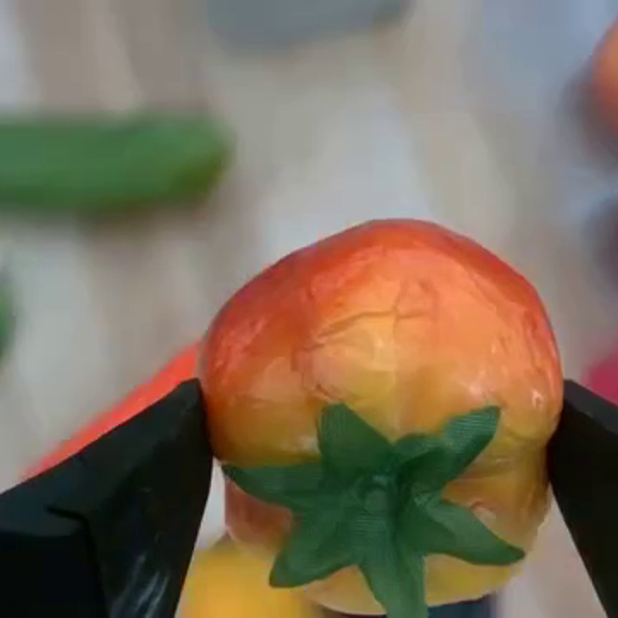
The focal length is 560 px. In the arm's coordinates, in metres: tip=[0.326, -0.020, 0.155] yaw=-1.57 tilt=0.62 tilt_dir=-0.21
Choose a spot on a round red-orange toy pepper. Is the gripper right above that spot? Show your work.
Round red-orange toy pepper: at (380, 404)
Spot straight below the gripper: (377, 405)
Error right in the picture ~ -0.005 m
Error up in the picture ~ -0.001 m
Picture right, in the arm's axes = (cos(yaw), sin(yaw)) = (cos(-1.57), sin(-1.57)) = (0.001, -1.000)
Picture up, in the arm's axes = (-sin(yaw), cos(yaw)) = (1.000, 0.001)
Move = error right * picture right + error up * picture up = -0.005 * (0.001, -1.000) + (-0.001) * (1.000, 0.001) = (-0.001, 0.005) m
Goal = tip + move = (0.326, -0.020) + (-0.001, 0.005) = (0.325, -0.015) m
Length of the move = sqrt((-0.001)**2 + 0.005**2) = 0.005 m
Lined up (within 0.02 m)? 0.005 < 0.02, so yes
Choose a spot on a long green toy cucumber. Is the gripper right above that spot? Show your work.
Long green toy cucumber: at (26, 162)
Spot straight below the gripper: (377, 405)
Error right in the picture ~ -0.117 m
Error up in the picture ~ 0.106 m
Picture right, in the arm's axes = (cos(yaw), sin(yaw)) = (cos(-1.57), sin(-1.57)) = (0.001, -1.000)
Picture up, in the arm's axes = (-sin(yaw), cos(yaw)) = (1.000, 0.001)
Move = error right * picture right + error up * picture up = -0.117 * (0.001, -1.000) + 0.106 * (1.000, 0.001) = (0.106, 0.117) m
Goal = tip + move = (0.326, -0.020) + (0.106, 0.117) = (0.432, 0.097) m
Length of the move = sqrt(0.106**2 + 0.117**2) = 0.158 m
Lined up (within 0.02 m)? 0.158 >= 0.02, so no
